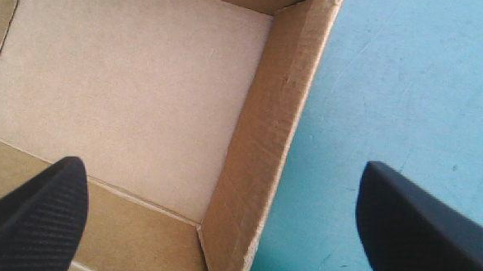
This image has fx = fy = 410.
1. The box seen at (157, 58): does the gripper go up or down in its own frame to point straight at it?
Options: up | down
down
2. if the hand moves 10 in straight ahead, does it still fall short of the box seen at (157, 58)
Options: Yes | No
No
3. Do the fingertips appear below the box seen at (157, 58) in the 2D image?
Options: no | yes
yes
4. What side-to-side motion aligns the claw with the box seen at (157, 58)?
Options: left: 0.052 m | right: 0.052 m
left: 0.052 m
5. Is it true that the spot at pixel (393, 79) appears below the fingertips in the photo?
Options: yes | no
no
